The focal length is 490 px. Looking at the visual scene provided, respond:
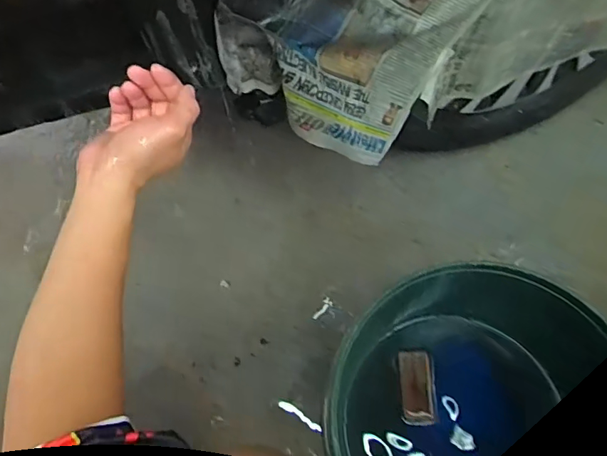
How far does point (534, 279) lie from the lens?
626mm

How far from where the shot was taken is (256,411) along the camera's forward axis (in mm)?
741

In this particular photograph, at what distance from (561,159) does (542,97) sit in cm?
33.4

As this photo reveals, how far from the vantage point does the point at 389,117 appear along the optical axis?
0.664 metres

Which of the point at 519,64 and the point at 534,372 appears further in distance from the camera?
the point at 519,64

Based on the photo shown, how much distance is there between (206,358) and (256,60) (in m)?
0.476

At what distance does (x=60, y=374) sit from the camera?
1.326 ft

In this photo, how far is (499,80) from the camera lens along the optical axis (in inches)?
29.06

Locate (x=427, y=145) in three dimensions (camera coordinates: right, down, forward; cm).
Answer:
(22.5, -14.9, 89.3)

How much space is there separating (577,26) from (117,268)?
0.656 m

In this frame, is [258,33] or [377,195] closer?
[258,33]

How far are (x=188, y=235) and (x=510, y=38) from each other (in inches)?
23.27

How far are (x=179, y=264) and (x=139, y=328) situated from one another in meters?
0.125

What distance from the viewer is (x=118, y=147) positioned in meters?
0.414

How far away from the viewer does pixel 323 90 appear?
56.4cm

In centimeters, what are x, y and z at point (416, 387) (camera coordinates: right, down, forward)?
(13.9, 19.6, 60.9)

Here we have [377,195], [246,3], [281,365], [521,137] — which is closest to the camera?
[246,3]

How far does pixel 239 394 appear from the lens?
0.756 m

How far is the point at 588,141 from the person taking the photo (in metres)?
0.930

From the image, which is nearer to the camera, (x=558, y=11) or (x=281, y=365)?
(x=558, y=11)

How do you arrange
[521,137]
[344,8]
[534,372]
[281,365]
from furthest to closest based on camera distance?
[521,137] → [281,365] → [534,372] → [344,8]

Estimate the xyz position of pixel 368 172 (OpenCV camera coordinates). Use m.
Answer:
(0.113, -0.096, 0.859)

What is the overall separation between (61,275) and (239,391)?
41.8cm
